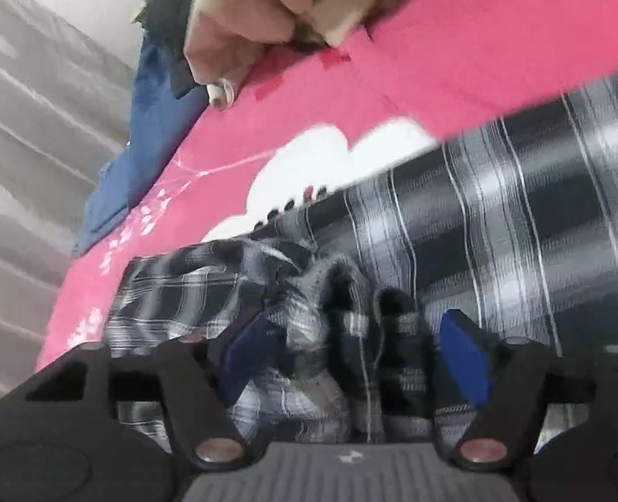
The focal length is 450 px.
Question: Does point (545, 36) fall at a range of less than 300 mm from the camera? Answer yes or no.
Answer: yes

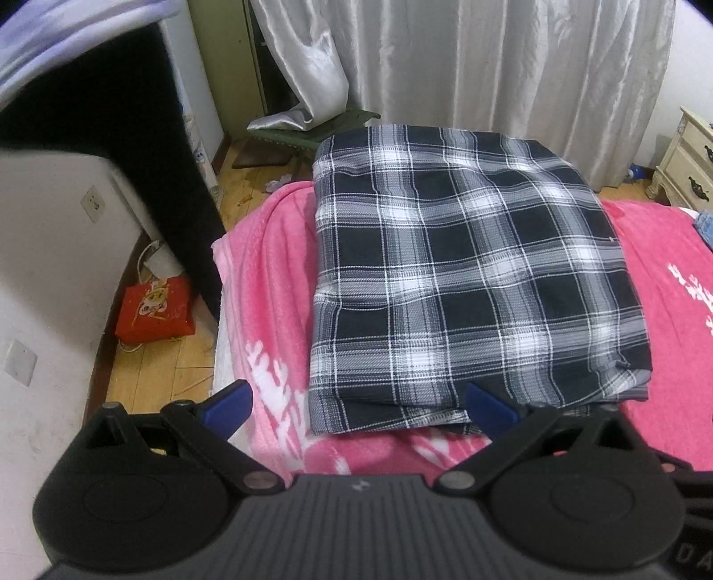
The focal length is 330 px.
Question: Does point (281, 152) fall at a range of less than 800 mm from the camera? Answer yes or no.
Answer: no

